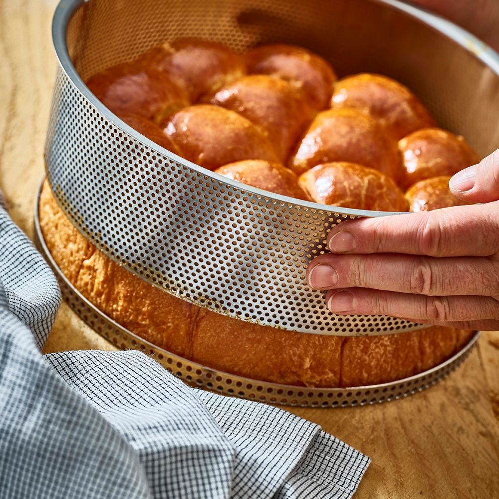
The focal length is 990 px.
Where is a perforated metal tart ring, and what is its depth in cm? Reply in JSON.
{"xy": [241, 381], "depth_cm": 47.5}
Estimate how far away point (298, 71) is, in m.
0.589
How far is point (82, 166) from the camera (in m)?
0.473
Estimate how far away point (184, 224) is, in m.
0.448
